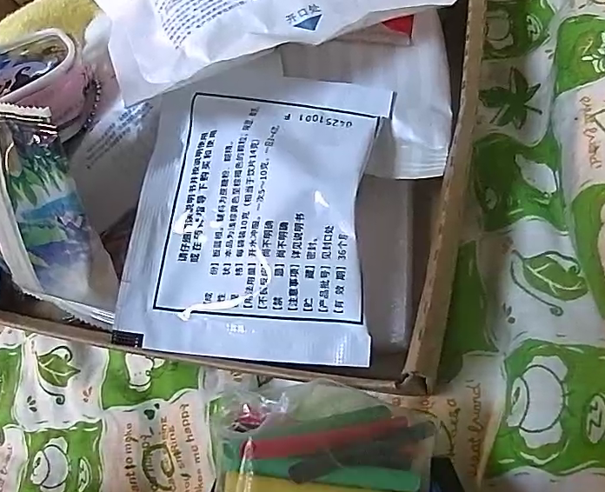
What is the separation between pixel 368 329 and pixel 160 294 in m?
0.057

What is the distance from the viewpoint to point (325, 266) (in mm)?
135

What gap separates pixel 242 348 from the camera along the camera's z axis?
0.441ft

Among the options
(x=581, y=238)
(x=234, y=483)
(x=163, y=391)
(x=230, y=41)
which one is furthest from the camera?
(x=163, y=391)

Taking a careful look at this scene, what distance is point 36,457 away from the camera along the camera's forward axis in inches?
6.93

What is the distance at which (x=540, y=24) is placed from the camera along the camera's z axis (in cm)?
18.2

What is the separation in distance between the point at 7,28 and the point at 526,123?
0.797 ft

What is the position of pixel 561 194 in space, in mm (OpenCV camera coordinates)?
(78, -18, 150)

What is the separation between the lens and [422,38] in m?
0.159

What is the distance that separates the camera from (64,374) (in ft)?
0.618

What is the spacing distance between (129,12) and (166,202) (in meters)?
0.080

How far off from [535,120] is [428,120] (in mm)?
49

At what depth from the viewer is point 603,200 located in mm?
120

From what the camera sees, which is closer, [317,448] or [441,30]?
[317,448]

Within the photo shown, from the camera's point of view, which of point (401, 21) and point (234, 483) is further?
point (401, 21)

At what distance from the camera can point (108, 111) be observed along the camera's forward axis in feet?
0.598

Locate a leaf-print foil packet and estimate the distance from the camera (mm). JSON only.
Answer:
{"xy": [31, 215], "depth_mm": 157}

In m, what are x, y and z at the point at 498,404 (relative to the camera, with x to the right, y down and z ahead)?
(0.050, 0.040, 0.126)
